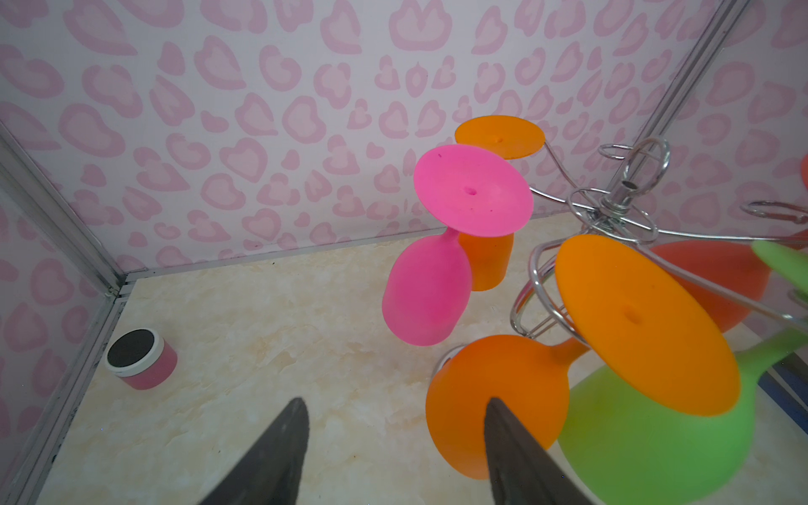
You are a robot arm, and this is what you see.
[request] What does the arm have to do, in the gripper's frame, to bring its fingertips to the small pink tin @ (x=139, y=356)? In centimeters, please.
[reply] left by 33.7 centimeters / down by 19.8 centimeters / forward by 22.3 centimeters
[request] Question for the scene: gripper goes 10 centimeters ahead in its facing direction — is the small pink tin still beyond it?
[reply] yes
